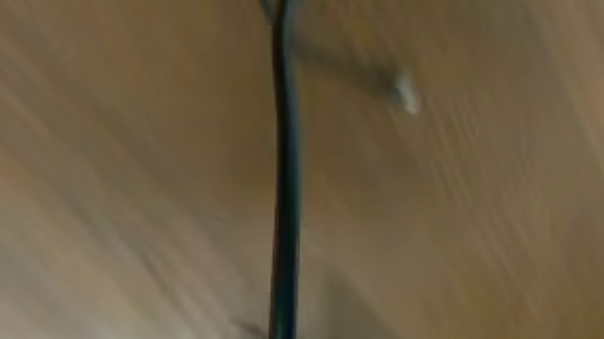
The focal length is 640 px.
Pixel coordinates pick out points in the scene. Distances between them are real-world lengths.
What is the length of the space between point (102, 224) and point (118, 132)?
4.8cm

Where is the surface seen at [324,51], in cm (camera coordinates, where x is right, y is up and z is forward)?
(1.2, 6.2, 34.1)

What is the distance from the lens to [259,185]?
0.35m

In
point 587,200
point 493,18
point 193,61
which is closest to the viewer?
point 193,61

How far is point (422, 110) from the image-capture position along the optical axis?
371 mm

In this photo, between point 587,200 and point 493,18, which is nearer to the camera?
point 493,18

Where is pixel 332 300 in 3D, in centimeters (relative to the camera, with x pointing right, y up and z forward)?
(1.8, -8.0, 38.4)

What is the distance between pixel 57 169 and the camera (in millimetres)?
308

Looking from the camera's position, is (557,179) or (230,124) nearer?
(230,124)

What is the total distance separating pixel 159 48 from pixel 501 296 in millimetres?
278

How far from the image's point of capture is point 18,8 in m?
0.28

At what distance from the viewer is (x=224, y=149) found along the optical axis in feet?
1.10

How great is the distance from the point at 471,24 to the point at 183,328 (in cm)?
23.8

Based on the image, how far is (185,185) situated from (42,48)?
9.6 cm

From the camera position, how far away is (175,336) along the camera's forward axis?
0.35m

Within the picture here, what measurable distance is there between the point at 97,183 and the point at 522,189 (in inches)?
10.36

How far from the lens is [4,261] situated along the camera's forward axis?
0.31 m

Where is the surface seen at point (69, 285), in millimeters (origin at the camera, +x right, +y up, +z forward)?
(-120, -60, 325)

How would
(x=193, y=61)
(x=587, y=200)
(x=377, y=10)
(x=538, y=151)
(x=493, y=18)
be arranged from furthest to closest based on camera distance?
(x=587, y=200), (x=538, y=151), (x=493, y=18), (x=377, y=10), (x=193, y=61)

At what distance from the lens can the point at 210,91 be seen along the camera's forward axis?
325mm

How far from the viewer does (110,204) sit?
12.68 inches

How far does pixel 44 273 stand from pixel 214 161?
0.10 m
